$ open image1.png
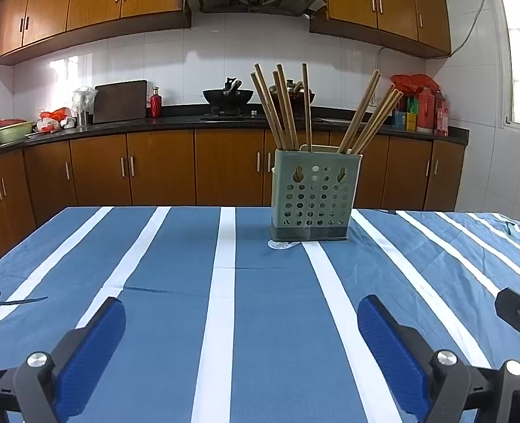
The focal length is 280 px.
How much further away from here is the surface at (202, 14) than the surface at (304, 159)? 127.5 centimeters.
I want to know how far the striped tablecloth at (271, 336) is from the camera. 24.9 centimeters.
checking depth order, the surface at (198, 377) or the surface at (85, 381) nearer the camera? The surface at (85, 381).
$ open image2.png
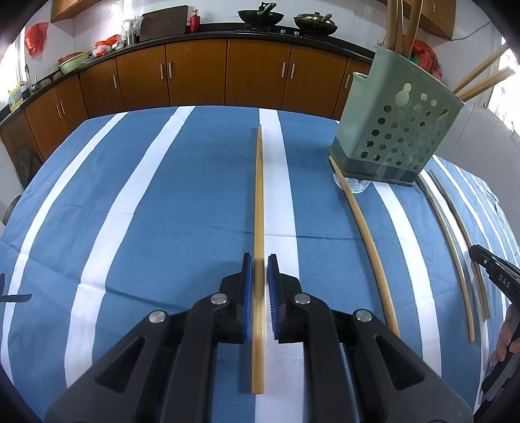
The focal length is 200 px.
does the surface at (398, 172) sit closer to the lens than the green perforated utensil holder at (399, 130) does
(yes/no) No.
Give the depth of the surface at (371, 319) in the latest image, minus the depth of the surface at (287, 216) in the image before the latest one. -37.0 centimeters.
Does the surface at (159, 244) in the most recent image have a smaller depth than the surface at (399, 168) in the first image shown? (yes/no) Yes.
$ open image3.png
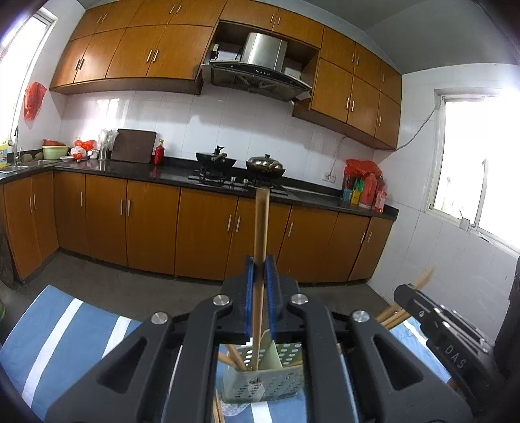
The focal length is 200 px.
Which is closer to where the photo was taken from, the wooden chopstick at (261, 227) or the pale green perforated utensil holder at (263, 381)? The wooden chopstick.
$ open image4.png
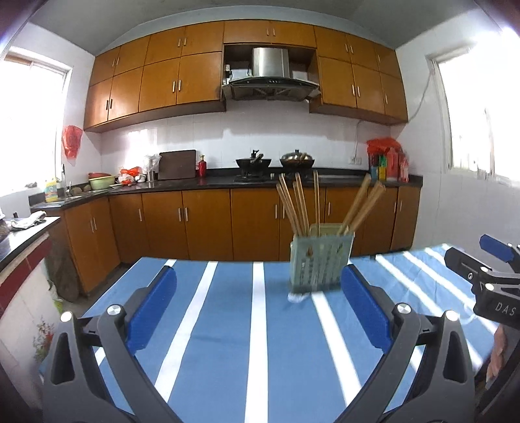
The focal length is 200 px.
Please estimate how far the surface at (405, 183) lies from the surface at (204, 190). 186.6 centimeters.
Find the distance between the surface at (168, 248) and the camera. 156.5 centimeters.
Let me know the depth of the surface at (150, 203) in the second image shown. 15.1 centimeters.
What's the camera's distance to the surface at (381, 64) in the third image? 138.4 centimeters.
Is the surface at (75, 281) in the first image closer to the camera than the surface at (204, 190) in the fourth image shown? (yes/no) Yes.
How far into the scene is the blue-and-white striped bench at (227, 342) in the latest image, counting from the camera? 28.1 centimeters.
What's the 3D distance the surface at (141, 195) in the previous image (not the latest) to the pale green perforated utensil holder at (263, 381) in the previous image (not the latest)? 125.3 centimeters.
